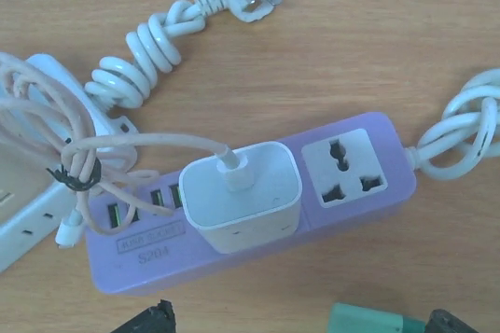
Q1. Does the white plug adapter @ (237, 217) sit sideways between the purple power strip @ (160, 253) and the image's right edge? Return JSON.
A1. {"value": "yes"}

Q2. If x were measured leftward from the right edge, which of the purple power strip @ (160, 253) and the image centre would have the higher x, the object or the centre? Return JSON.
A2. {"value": "the object"}

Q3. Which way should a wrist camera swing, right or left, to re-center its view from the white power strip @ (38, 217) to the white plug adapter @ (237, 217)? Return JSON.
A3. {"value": "right"}

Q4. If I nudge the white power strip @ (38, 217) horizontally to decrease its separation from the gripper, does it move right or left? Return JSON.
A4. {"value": "right"}

